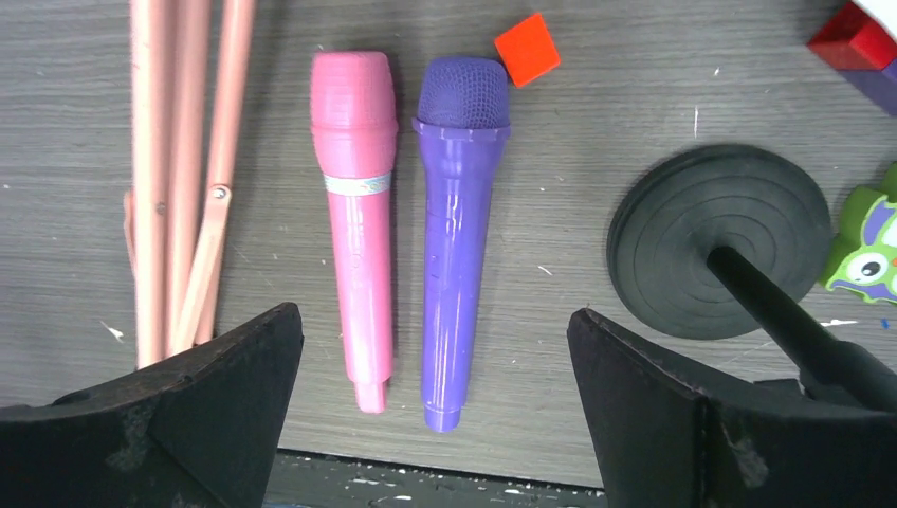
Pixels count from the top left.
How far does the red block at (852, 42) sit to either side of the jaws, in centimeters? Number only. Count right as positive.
17.4
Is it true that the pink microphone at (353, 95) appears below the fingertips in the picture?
no
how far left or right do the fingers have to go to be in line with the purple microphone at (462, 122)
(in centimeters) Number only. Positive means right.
1.3
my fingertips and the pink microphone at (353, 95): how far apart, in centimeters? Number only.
12.7
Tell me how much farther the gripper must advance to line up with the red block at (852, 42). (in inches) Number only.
4.3
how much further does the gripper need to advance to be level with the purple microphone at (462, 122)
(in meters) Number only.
0.104
